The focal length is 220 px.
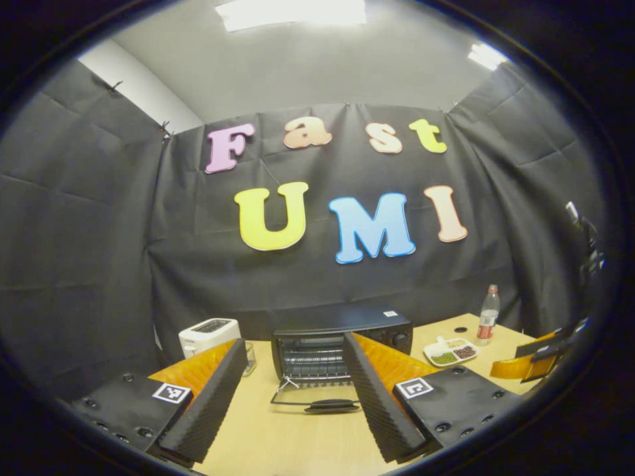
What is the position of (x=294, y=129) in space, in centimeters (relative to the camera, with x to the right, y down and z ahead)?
(-11.3, -72.8, 110.0)

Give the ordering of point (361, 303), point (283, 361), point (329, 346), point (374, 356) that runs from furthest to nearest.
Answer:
point (361, 303) → point (329, 346) → point (283, 361) → point (374, 356)

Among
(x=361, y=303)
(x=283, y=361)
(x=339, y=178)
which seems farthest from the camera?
(x=339, y=178)

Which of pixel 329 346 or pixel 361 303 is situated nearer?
pixel 329 346

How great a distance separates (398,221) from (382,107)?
94.9cm

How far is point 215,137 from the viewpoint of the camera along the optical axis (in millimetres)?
1109

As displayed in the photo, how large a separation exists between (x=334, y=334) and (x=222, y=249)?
27.59 inches

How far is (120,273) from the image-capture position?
2.094 feet

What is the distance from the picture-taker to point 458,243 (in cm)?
87.5

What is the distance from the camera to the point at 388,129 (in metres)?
1.079

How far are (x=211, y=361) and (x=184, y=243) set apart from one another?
1024 mm

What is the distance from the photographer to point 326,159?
1.029 meters

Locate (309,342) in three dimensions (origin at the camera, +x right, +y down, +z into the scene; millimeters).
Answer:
(-16, 391, 619)

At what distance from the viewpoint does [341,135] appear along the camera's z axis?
1.070m

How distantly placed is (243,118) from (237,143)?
30.5 centimetres

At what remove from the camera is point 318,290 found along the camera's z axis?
0.880 meters

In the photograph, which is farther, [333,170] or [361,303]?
[333,170]

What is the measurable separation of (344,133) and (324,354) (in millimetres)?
1209

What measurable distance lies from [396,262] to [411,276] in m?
0.100

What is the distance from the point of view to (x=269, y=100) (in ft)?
7.495

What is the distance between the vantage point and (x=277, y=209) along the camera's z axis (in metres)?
0.970

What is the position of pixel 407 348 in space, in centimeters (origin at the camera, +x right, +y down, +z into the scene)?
(24.2, 31.5, 44.1)

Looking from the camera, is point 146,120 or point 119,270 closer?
point 119,270
